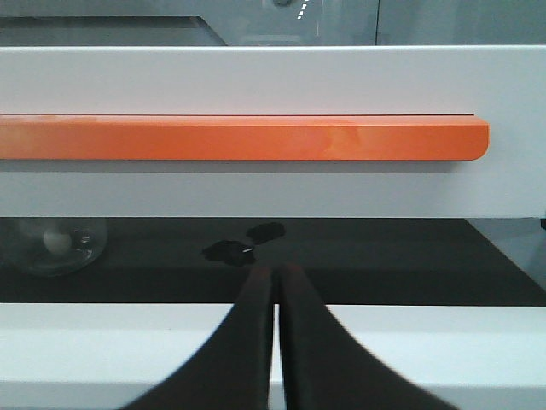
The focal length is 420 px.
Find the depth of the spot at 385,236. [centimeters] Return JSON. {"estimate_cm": 44}
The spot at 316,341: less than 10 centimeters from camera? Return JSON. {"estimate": true}
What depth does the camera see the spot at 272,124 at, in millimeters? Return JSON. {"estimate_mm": 223}
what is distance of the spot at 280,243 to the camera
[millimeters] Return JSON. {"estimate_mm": 426}
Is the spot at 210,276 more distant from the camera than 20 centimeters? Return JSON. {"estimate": true}
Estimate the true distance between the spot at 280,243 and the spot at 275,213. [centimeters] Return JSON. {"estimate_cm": 18}
